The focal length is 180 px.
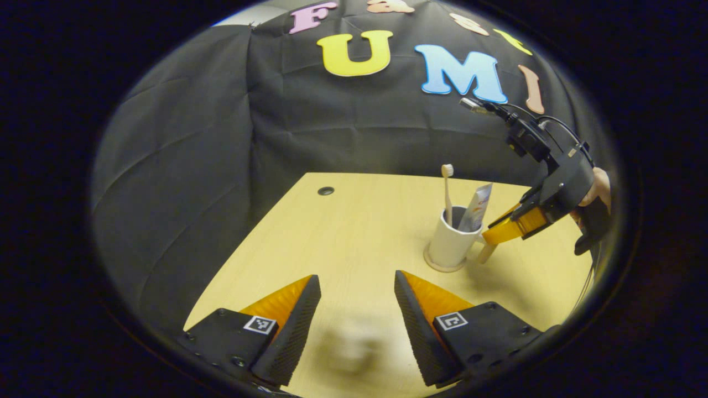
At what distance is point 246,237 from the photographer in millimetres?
376

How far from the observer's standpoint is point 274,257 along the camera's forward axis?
0.32m

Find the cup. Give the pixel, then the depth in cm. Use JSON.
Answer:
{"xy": [449, 243], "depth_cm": 24.7}

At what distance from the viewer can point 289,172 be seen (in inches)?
33.38

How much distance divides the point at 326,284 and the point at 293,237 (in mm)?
158

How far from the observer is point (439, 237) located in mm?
265

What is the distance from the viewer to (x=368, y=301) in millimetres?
239

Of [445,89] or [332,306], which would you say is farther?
[445,89]

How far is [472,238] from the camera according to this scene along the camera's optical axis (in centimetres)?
22.5

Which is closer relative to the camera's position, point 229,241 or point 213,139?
point 213,139

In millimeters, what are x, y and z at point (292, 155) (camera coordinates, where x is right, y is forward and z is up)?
(-297, 802, 261)

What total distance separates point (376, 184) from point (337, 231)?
279 millimetres

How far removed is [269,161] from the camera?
2.775 ft

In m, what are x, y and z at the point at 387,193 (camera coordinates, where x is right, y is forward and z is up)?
(0.107, 0.542, 0.031)

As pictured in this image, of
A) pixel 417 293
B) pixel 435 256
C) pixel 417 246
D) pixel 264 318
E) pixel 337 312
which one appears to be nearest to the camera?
pixel 264 318

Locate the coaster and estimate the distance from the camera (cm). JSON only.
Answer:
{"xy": [442, 264], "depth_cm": 27.5}

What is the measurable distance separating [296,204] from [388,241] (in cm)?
29.6

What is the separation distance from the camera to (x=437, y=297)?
8.8 centimetres

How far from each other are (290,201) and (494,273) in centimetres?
58.0
